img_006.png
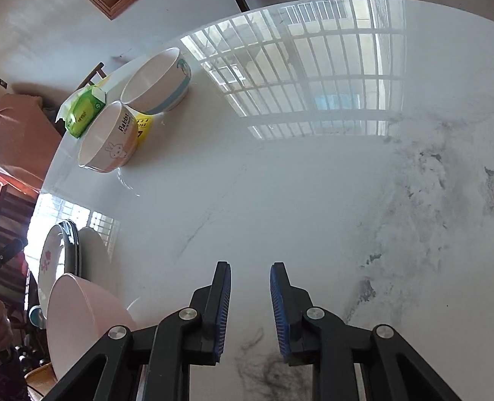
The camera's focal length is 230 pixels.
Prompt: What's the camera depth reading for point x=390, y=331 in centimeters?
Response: 6.0cm.

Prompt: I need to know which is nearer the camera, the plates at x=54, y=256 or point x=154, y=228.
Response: Point x=154, y=228.

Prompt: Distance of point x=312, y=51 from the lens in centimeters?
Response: 24.5cm.

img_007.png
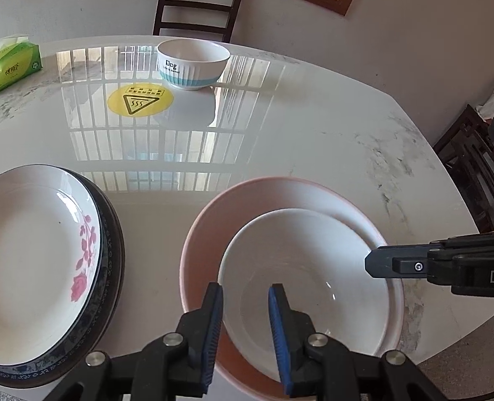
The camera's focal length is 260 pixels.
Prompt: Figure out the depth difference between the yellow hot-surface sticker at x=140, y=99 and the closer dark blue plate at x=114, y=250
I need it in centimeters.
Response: 18.3cm.

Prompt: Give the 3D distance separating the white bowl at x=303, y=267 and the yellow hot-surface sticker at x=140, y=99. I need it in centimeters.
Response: 34.5cm.

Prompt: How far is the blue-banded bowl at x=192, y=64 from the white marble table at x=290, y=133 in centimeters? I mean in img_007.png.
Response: 18.8cm.

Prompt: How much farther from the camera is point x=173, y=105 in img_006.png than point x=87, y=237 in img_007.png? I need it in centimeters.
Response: 11.6cm.

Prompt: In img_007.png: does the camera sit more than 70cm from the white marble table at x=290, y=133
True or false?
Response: False.

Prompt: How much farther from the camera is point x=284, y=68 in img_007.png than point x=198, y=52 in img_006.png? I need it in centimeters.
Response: 21.9cm.

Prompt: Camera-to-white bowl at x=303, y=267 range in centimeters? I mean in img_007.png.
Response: 20.7cm.

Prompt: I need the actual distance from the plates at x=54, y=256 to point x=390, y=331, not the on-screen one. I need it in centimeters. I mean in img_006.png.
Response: 49.5cm.

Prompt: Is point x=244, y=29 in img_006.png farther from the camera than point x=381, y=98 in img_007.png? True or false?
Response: False.

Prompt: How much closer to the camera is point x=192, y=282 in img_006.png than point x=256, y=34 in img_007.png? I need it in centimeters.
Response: 90.6cm.

